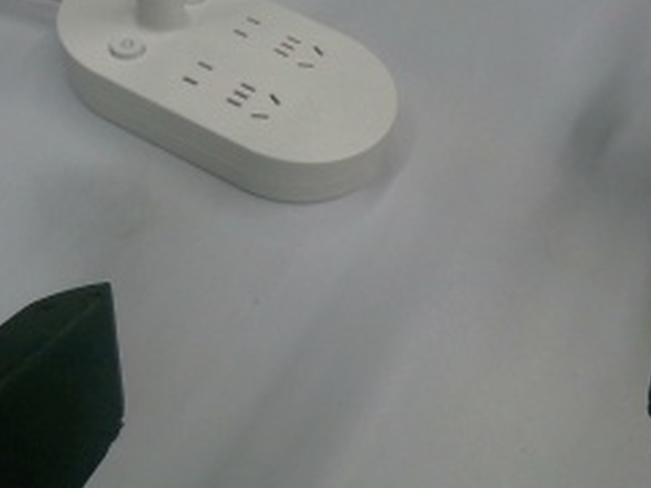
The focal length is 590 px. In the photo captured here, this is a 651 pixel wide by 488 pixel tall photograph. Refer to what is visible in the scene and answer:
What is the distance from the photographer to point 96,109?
297 millimetres

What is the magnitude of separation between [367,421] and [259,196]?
0.118 meters

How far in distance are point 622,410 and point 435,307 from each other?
92 millimetres

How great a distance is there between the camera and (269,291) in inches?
10.21

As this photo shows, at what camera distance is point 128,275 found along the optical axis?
0.832ft

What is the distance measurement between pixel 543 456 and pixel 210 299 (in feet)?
0.503

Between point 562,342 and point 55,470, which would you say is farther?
point 562,342

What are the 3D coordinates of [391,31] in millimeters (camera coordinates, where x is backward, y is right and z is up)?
(-371, 41, 132)

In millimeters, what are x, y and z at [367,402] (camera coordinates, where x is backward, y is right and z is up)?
(-238, 17, -65)

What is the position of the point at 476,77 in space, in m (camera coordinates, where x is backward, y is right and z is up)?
(-0.358, 0.091, 0.100)

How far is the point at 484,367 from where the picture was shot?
25.4 cm

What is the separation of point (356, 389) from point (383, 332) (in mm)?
29

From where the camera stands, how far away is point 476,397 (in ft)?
0.805

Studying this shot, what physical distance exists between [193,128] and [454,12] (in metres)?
0.213

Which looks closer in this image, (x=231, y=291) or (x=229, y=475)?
(x=229, y=475)

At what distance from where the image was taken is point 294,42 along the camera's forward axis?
307 millimetres

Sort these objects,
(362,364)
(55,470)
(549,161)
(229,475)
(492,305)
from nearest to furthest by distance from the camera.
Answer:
1. (55,470)
2. (229,475)
3. (362,364)
4. (492,305)
5. (549,161)

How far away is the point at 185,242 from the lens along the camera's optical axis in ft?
0.874

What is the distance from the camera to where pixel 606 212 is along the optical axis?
31.3cm

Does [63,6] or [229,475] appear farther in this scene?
[63,6]

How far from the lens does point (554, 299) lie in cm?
27.8

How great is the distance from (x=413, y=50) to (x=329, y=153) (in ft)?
0.440

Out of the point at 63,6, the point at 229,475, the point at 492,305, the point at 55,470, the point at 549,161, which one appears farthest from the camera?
the point at 549,161
